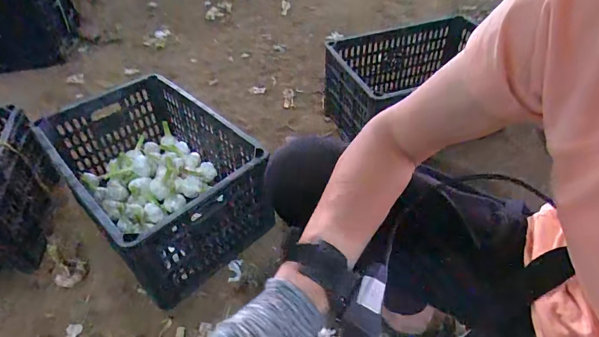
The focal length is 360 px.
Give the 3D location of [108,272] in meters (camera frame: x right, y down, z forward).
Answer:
(-0.399, 0.217, 0.749)

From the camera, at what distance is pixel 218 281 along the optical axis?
0.73 meters

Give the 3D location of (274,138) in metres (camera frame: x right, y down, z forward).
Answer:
(-0.071, -0.087, 1.036)

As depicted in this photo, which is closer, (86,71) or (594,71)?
(594,71)

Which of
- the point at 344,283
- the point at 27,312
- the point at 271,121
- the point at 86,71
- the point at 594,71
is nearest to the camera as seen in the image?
the point at 594,71

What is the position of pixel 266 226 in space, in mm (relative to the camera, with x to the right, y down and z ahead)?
(-72, 126, 771)

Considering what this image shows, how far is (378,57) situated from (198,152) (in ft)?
1.95

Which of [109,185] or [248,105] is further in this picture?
[248,105]

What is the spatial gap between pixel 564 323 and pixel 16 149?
0.90 m

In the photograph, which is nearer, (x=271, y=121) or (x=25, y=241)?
(x=25, y=241)

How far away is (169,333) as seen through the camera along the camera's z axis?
66.7 centimetres

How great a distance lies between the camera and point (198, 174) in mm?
830

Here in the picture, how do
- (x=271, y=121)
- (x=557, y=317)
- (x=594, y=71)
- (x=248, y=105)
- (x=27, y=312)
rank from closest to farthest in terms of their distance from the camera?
(x=594, y=71) < (x=557, y=317) < (x=27, y=312) < (x=271, y=121) < (x=248, y=105)

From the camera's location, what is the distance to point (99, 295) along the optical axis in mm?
726

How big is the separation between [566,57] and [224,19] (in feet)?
4.39

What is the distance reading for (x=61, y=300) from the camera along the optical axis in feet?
2.35

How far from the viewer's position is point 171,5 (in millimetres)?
1418

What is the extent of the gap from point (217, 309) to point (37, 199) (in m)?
0.43

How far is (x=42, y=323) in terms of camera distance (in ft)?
2.27

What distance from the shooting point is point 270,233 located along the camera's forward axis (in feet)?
2.58

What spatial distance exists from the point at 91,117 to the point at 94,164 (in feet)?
0.42

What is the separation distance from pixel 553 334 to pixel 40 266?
0.85m

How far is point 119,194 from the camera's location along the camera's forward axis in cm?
79.2
